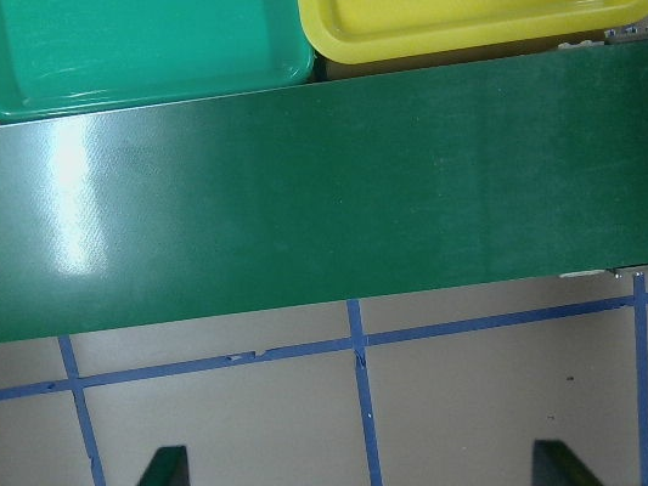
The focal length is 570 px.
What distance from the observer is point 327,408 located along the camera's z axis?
19.21 inches

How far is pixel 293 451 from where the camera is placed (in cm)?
49.5

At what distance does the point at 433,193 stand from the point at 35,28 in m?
0.32

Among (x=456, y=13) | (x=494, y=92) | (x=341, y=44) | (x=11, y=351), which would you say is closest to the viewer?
(x=494, y=92)

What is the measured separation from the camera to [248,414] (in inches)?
19.21

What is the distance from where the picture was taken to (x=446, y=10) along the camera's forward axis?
1.403ft

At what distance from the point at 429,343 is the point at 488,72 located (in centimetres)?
22.4

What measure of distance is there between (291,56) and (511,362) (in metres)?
0.31

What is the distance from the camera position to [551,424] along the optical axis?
1.622ft

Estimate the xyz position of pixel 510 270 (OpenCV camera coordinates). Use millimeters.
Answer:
(128, 19, 391)

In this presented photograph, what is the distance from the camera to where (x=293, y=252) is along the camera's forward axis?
0.39 metres

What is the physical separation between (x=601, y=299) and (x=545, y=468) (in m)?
0.38

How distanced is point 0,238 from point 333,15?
11.20 inches

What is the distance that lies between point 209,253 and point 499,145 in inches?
8.17

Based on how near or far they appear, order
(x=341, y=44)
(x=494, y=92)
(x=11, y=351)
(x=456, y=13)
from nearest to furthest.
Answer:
(x=494, y=92) < (x=341, y=44) < (x=456, y=13) < (x=11, y=351)

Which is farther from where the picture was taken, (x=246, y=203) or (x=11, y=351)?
(x=11, y=351)

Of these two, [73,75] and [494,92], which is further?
[73,75]

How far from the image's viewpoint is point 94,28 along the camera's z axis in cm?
42.5

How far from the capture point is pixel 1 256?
1.264 ft

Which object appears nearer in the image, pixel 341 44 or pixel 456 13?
pixel 341 44

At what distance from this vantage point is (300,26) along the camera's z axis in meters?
0.41

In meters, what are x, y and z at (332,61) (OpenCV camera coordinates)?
(0.006, -0.138, 0.432)

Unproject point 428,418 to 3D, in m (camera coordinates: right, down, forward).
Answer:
(0.091, 0.153, 0.491)
